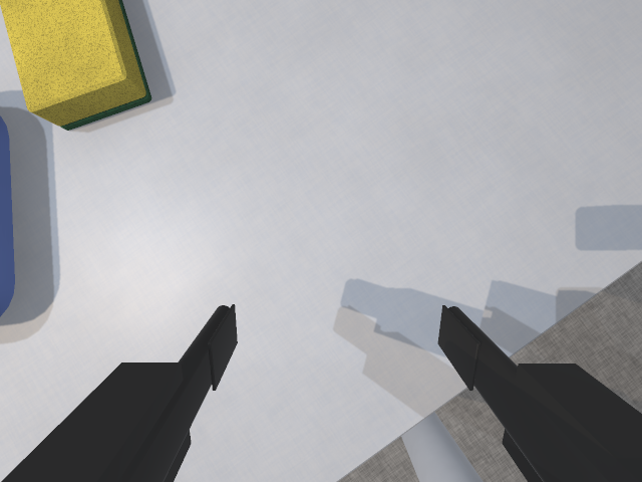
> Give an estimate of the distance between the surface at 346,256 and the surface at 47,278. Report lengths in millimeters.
231
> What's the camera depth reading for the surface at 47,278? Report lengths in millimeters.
221
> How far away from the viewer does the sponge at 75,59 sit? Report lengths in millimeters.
200
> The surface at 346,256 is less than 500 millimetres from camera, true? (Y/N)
Y
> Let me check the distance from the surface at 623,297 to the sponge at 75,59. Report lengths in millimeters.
1473
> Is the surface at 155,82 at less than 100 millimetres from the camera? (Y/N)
N
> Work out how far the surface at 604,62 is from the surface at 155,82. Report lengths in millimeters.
349
